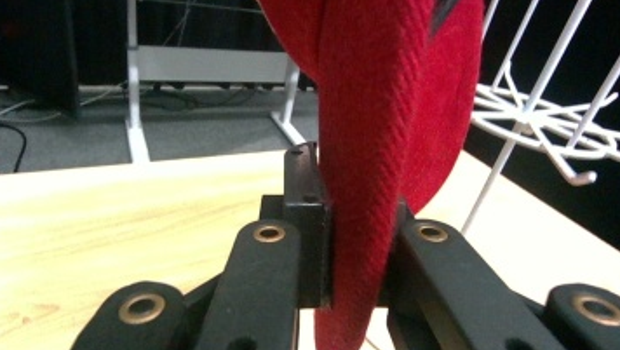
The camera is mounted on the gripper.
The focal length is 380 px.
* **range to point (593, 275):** 47.1 cm
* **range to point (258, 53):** 169.5 cm
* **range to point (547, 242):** 50.9 cm
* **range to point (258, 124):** 194.4 cm
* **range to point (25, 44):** 138.9 cm
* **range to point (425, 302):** 6.6 cm
